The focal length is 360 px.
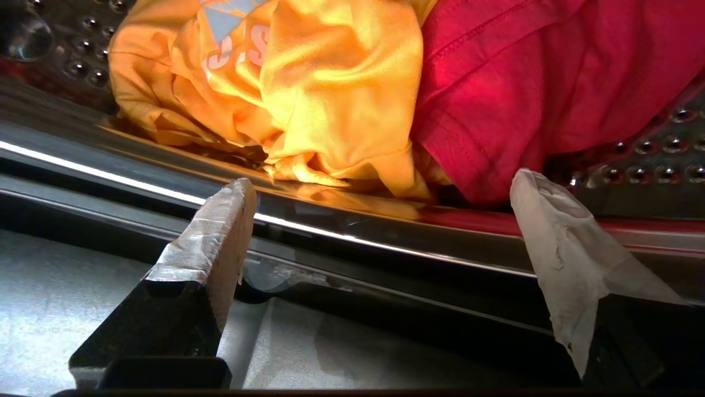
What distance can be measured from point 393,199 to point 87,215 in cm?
14.1

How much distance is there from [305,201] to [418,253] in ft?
0.18

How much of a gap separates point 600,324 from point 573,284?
0.037 ft

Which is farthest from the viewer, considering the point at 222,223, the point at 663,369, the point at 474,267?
the point at 474,267

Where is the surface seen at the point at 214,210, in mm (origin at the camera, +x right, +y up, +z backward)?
(-39, -4, -100)

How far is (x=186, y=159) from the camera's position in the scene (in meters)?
0.17

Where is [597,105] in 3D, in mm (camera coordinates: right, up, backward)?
(111, 42, -161)

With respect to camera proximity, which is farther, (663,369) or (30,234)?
(30,234)

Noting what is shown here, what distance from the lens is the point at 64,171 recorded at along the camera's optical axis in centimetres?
16.0

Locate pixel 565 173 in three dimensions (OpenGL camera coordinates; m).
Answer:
(0.105, 0.012, -0.176)

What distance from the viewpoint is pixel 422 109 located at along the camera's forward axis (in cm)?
15.2

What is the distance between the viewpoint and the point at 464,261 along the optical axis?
13.9 centimetres

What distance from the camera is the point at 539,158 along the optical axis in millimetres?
156

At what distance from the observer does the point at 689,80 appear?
0.16 metres

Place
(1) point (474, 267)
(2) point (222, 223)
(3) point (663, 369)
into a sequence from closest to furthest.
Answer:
(3) point (663, 369) < (2) point (222, 223) < (1) point (474, 267)

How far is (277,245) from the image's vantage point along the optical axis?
159mm

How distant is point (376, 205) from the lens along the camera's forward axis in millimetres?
159

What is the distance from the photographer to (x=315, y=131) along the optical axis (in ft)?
0.53

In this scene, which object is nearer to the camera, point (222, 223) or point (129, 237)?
point (222, 223)

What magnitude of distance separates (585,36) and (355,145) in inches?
4.38

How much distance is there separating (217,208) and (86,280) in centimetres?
11.2

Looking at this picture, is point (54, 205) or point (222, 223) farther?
point (54, 205)

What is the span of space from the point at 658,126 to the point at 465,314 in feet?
0.43
